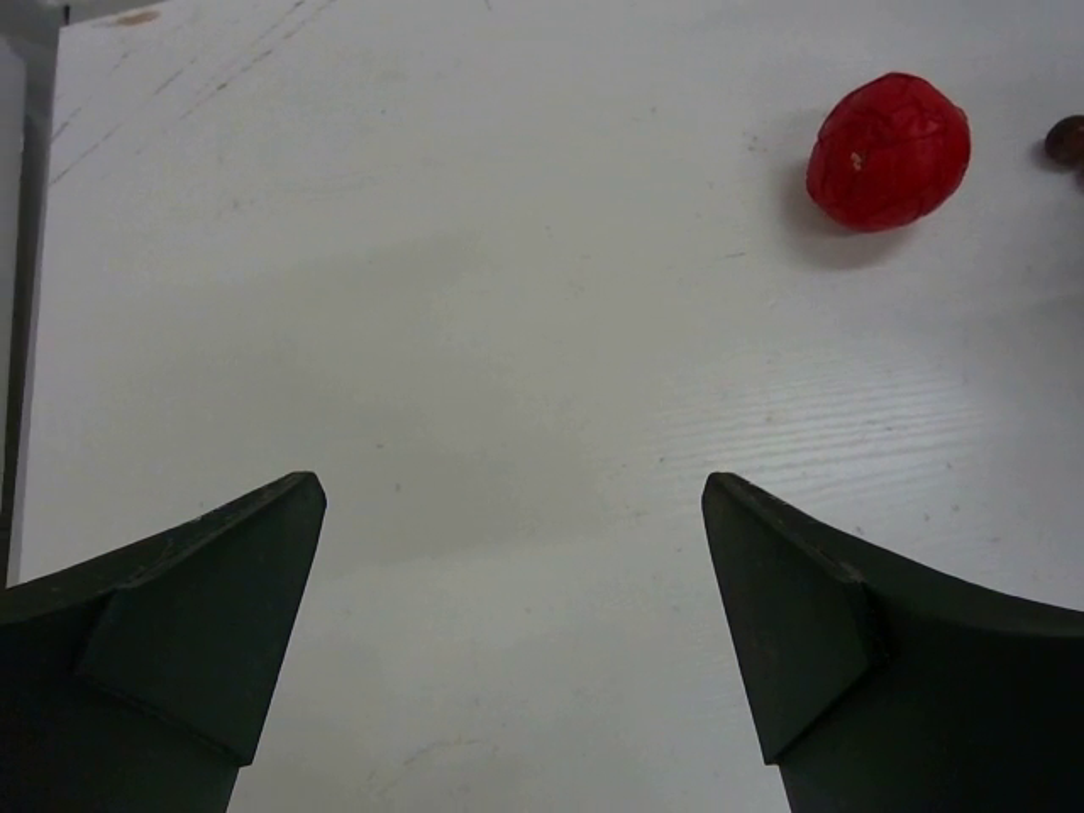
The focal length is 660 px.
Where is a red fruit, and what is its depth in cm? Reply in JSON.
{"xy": [890, 156], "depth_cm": 28.2}
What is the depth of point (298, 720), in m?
0.307
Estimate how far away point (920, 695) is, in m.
0.067
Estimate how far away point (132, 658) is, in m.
0.082
